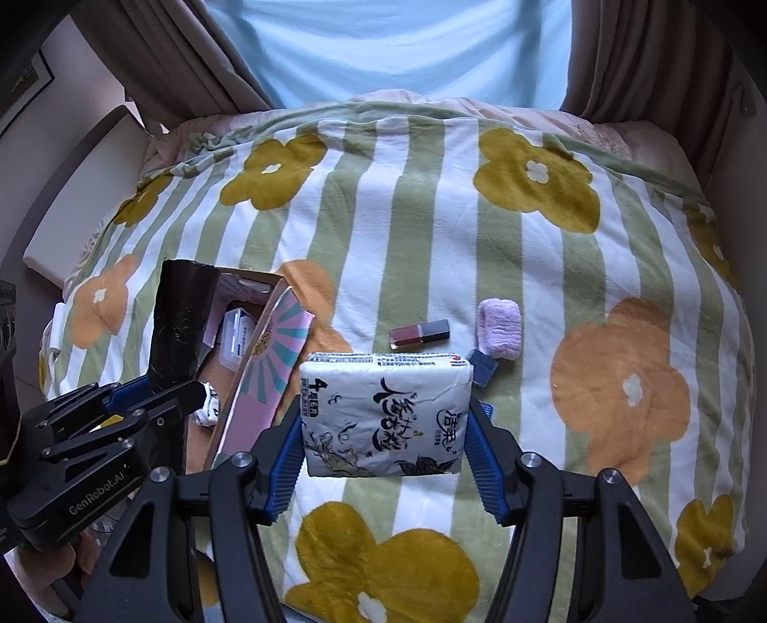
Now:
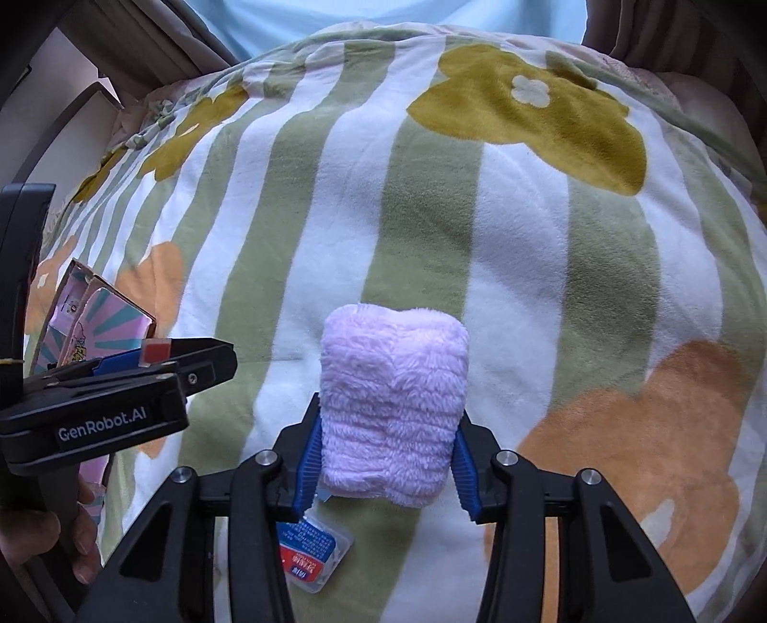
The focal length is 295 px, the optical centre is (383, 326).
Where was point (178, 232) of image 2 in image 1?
[312, 252]
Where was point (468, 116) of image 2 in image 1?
[508, 194]
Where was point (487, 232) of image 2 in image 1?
[528, 259]
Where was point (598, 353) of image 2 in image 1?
[581, 307]
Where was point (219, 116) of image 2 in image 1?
[301, 160]
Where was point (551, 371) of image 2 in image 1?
[563, 317]
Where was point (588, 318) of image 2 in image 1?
[575, 293]
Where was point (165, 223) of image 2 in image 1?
[290, 245]
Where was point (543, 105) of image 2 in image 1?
[544, 182]
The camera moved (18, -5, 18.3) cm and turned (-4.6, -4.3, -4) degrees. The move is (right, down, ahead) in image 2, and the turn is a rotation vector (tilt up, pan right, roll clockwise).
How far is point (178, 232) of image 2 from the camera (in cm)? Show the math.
Same point in image 1: (312, 252)
Lens distortion: too large to triangulate
Estimated depth: about 28.8 cm
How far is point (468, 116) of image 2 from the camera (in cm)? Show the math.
Same point in image 1: (508, 194)
Lens distortion: too large to triangulate
Estimated depth: about 20.6 cm
